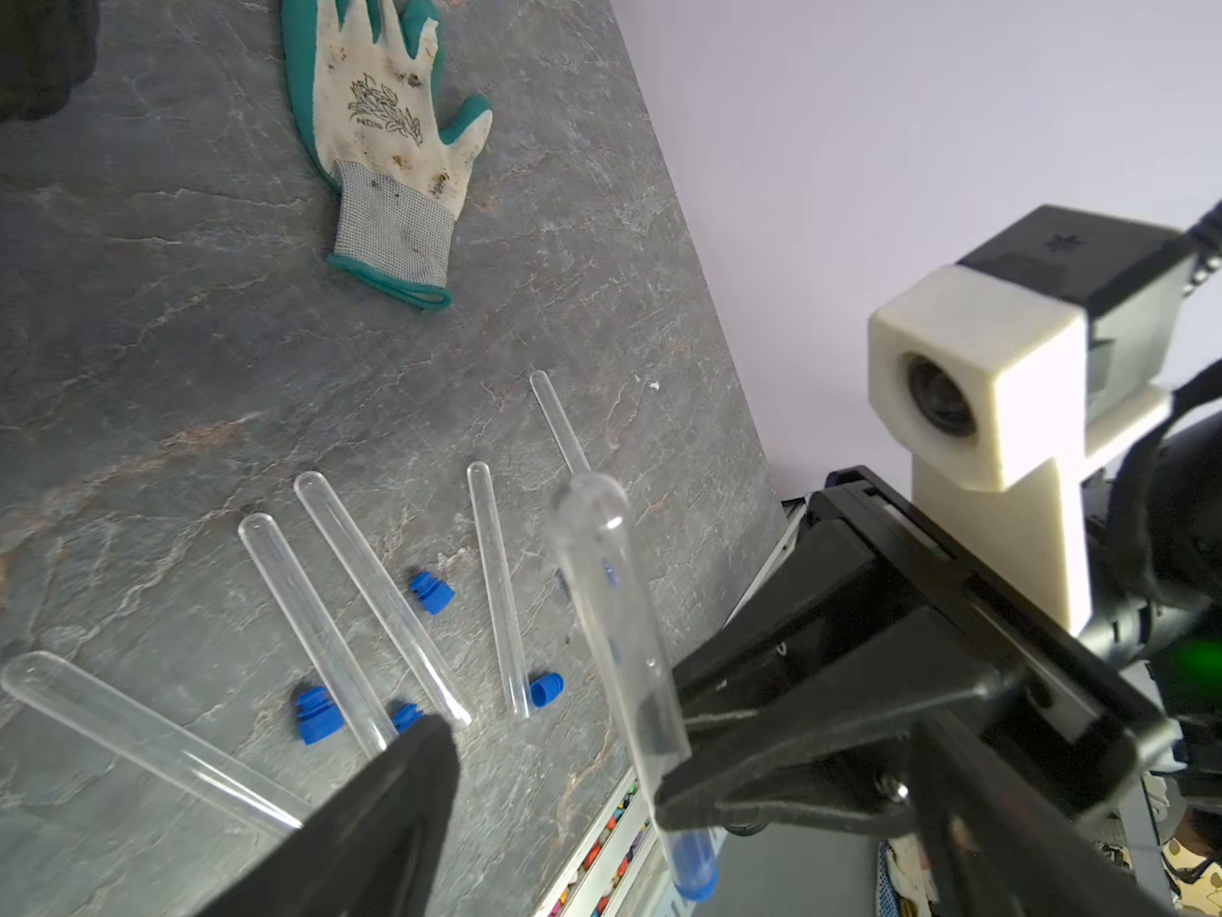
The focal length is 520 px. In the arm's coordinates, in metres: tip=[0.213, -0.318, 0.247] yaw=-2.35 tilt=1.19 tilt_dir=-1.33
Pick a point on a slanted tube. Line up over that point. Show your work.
Slanted tube: pixel (392, 609)
Where the gripper would land: (253, 725)
Gap right in the picture ≈ 0.044 m
Gap up in the picture ≈ 0.051 m
Picture right, in the arm's axes = (cos(yaw), sin(yaw)) = (cos(-2.35), sin(-2.35)) = (-0.703, -0.711)
Picture up, in the arm's axes = (-sin(yaw), cos(yaw)) = (0.711, -0.703)
Move = gap right * picture right + gap up * picture up = 0.044 * (-0.703, -0.711) + 0.051 * (0.711, -0.703) = (0.005, -0.067) m
Target = tip + move = (0.213, -0.318) + (0.005, -0.067) = (0.218, -0.385) m
Distance to move = sqrt(0.005^2 + (-0.067)^2) = 0.067 m
Lined up to begin with (within 0.02 m)? 0.067 >= 0.02, so no
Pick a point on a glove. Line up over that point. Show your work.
Glove: pixel (362, 52)
Where the gripper would land: (253, 725)
Gap right in the picture ≈ -0.053 m, ignoring height (the point only appears right of the landing spot because of the viewpoint)
Gap up in the picture ≈ 0.340 m
Picture right, in the arm's axes = (cos(yaw), sin(yaw)) = (cos(-2.35), sin(-2.35)) = (-0.703, -0.711)
Picture up, in the arm's axes = (-sin(yaw), cos(yaw)) = (0.711, -0.703)
Move = gap right * picture right + gap up * picture up = -0.053 * (-0.703, -0.711) + 0.340 * (0.711, -0.703) = (0.279, -0.201) m
Target = tip + move = (0.213, -0.318) + (0.279, -0.201) = (0.492, -0.519) m
Distance to move = sqrt(0.279^2 + (-0.201)^2) = 0.344 m
Lined up to begin with (within 0.02 m)? 0.344 >= 0.02, so no
